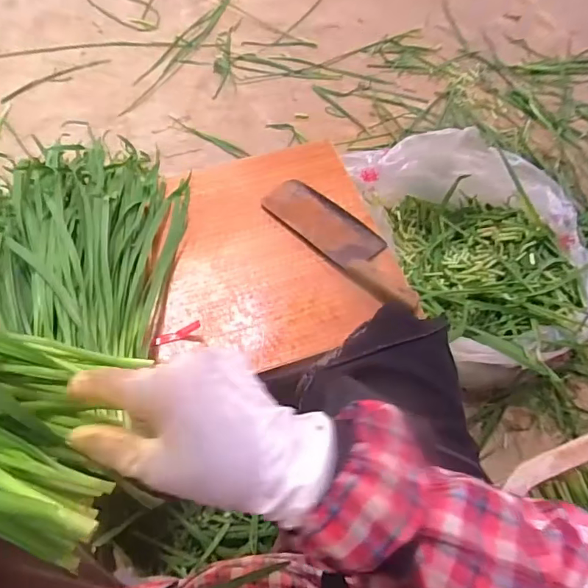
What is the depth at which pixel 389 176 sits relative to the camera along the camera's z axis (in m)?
0.967

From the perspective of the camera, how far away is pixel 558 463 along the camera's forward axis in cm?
55.2

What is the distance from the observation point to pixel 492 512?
27.1cm

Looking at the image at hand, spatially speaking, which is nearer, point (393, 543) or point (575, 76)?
point (393, 543)

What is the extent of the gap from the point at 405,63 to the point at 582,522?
1351 millimetres

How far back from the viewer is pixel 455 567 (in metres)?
0.251

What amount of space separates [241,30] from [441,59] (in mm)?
581

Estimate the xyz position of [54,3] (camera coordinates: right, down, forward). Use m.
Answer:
(-0.714, -0.866, 1.369)

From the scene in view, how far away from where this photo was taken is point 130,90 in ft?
4.117

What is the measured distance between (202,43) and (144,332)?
107.9 centimetres

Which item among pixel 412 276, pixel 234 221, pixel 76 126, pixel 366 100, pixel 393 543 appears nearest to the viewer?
pixel 393 543

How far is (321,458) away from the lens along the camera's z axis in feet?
0.827

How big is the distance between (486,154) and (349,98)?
0.493 metres

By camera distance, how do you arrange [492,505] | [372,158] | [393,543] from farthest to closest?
[372,158]
[492,505]
[393,543]

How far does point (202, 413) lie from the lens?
0.782 feet

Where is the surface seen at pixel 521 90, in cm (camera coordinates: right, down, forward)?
(61.2, -55.1, 133.5)

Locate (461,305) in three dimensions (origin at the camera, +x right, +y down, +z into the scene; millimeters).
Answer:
(320, 23, 940)

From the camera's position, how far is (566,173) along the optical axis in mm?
1245

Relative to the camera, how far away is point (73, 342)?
535mm

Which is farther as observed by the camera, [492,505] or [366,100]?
[366,100]

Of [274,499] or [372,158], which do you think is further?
[372,158]

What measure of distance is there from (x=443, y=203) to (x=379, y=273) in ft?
1.452

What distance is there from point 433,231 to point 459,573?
87.0cm
